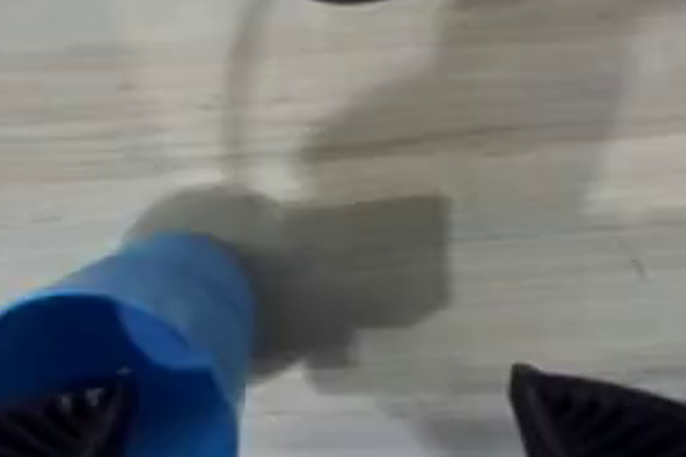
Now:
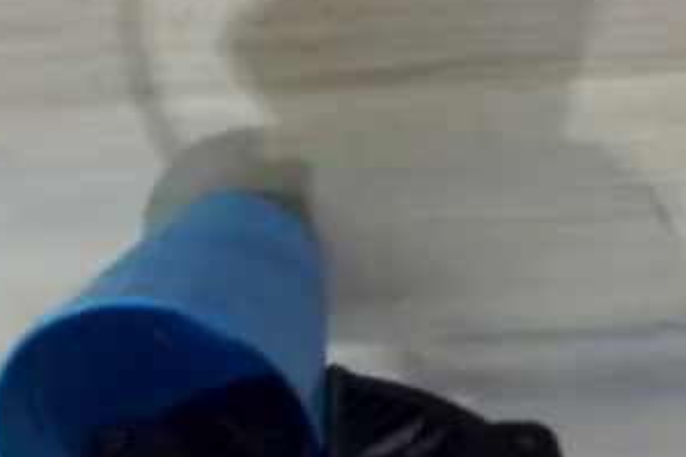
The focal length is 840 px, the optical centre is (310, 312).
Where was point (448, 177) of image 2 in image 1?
[438, 235]
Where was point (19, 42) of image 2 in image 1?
[67, 124]
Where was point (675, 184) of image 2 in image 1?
[645, 237]
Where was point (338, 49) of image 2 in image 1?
[337, 124]
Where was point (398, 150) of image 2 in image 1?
[392, 211]
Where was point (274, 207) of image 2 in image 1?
[283, 263]
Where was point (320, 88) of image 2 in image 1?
[322, 158]
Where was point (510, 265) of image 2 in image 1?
[500, 315]
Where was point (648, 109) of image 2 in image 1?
[612, 169]
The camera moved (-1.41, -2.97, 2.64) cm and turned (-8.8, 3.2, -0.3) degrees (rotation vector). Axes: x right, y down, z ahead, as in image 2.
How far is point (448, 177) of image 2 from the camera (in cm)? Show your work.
In image 1: (438, 235)
Lens distortion: small
Corrected for the turn = (438, 235) rotated by (8.8, -3.2, 0.3) degrees = (394, 104)
Shift in y = 104 - 177 = -73 px
Pixels from centre = 104 - 312 = -208 px
Depth = (focal length × move down - pixels from centre × move ahead) / shift = (840 × (-2.97) - (-208) × 2.64) / (-73) = (-2494.8 - (-549.12)) / (-73) = -1945.68 / (-73) = 26.7 cm
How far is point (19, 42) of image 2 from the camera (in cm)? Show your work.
In image 1: (67, 124)
Lens distortion: small
Corrected for the turn = (67, 124) rotated by (8.8, -3.2, 0.3) degrees = (3, -24)
Shift in y = -24 - 42 = -66 px
Pixels from centre = -24 - 312 = -336 px
Depth = (focal length × move down - pixels from centre × move ahead) / shift = (840 × (-2.97) - (-336) × 2.64) / (-66) = (-2494.8 - (-887.04)) / (-66) = -1607.76 / (-66) = 24.4 cm
